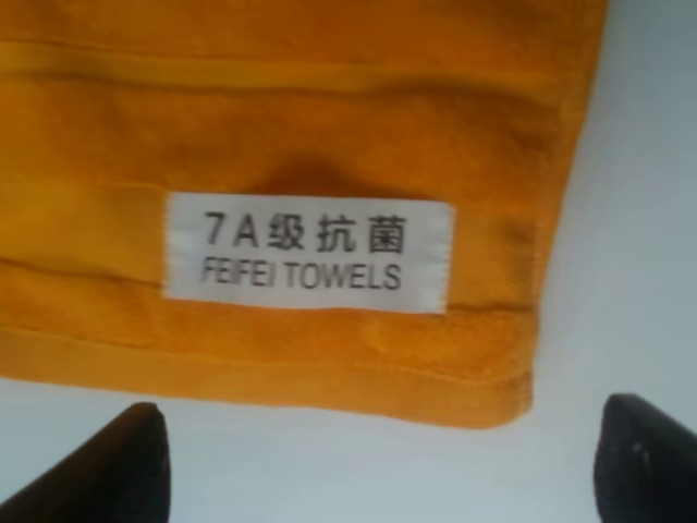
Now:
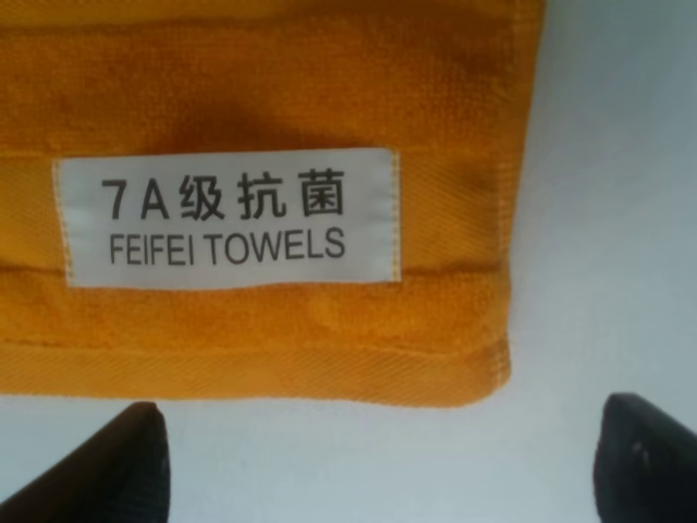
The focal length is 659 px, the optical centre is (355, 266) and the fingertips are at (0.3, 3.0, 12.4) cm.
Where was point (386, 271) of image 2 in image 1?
[433, 304]
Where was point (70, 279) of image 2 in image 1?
[164, 291]
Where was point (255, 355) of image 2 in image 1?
[310, 369]
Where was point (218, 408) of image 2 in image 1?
[270, 414]
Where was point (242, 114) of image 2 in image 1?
[328, 167]
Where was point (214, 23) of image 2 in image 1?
[312, 93]
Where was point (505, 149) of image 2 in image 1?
[545, 211]
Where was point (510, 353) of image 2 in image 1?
[533, 386]
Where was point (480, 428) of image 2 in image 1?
[500, 453]
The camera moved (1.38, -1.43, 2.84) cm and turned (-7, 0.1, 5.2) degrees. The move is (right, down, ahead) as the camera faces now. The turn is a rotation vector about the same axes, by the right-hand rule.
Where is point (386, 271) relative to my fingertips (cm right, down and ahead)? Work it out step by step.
Same point in image 1: (433, 304)
Lens distortion: small
With the camera's turn undone = (433, 304) rotated by (7, -0.1, -5.2) degrees = (431, 216)
Parallax in y = 216 - 271 = -55 px
Pixels from centre = 216 - 266 = -50 px
Depth = (focal length * move down - pixels from centre * move ahead) / parallax = (659 * (-1.43) - (-50) * 2.84) / (-55) = (-942.37 - (-142)) / (-55) = -800.37 / (-55) = 14.6 cm
Right of the camera = (x - centre x) * depth / focal length = (386 - 355) * 14.6 / 659 = 0.7 cm
Down from the camera = (y - centre y) * depth / focal length = (271 - 266) * 14.6 / 659 = 0.1 cm
Offset = (right, down, depth) - fingertips = (0.7, 0.1, 14.6) - (0.3, 3.0, 12.4) = (0.4, -2.9, 2.2) cm
If I closed now, would that point be between the fingertips? no
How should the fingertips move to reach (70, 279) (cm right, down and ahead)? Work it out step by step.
Same point in image 1: (164, 291)
Lens distortion: small
With the camera's turn undone = (164, 291) rotated by (7, -0.1, -5.2) degrees = (162, 228)
Parallax in x = 162 - 70 = 92 px
Pixels from centre = 162 - 355 = -193 px
Depth = (focal length * move right - pixels from centre * move ahead) / parallax = (659 * 1.38 - (-193) * 2.84) / 92 = (909.42 - (-548.12)) / 92 = 1457.54 / 92 = 15.8 cm
Right of the camera = (x - centre x) * depth / focal length = (70 - 355) * 15.8 / 659 = -6.8 cm
Down from the camera = (y - centre y) * depth / focal length = (279 - 266) * 15.8 / 659 = 0.3 cm
Offset = (right, down, depth) - fingertips = (-6.8, 0.3, 15.8) - (0.3, 3.0, 12.4) = (-7.1, -2.7, 3.4) cm
If I closed now, would that point be between the fingertips? no
